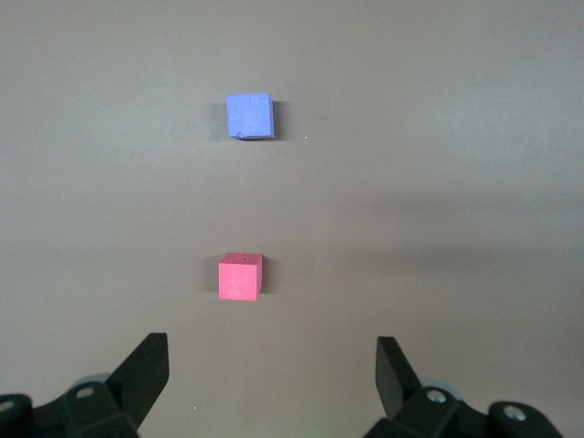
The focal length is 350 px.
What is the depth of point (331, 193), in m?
0.580
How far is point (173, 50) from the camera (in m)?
0.548
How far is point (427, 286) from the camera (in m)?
0.602
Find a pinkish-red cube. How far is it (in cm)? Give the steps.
Pixel: (240, 276)
Edges: (240, 253), (240, 300)
Apparent size = 300 - 253 = 47 px
Physical size: about 7.9 cm
Depth = focal length * physical size / apparent size = 350 * 7.9 / 47 = 58.8 cm
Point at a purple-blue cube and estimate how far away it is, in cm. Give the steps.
Pixel: (249, 117)
Edges: (226, 117), (273, 115)
Apparent size = sqrt((273 - 226)^2 + (117 - 115)^2) = 47 px
Physical size: about 6.8 cm
Depth = focal length * physical size / apparent size = 350 * 6.8 / 47 = 50.6 cm
